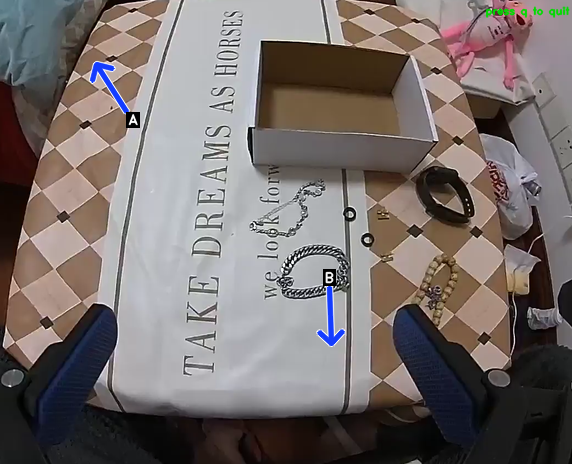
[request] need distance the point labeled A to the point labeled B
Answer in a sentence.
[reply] As the crow flies, the point labeled A to the point labeled B is 46.4 centimetres.
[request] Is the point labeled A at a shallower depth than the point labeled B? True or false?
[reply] false
